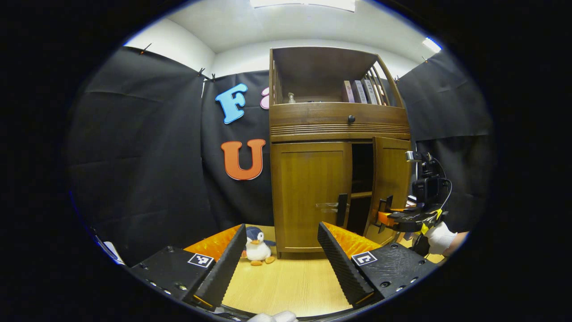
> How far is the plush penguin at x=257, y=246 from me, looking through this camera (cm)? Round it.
Around 48 cm.
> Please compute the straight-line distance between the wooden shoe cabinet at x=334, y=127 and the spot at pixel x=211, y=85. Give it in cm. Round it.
Around 106 cm.
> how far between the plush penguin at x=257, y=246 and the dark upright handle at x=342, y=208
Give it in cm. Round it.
Around 37 cm.
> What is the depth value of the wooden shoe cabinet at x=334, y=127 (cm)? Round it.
Around 43 cm.
